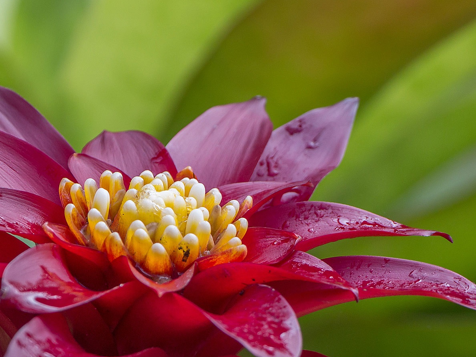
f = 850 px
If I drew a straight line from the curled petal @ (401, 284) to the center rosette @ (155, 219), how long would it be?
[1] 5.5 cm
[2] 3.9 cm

1

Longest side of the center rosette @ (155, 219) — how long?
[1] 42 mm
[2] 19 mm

1

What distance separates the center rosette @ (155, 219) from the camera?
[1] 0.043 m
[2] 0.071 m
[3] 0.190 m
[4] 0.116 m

3

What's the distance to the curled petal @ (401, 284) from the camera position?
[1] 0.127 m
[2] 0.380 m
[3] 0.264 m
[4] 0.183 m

4

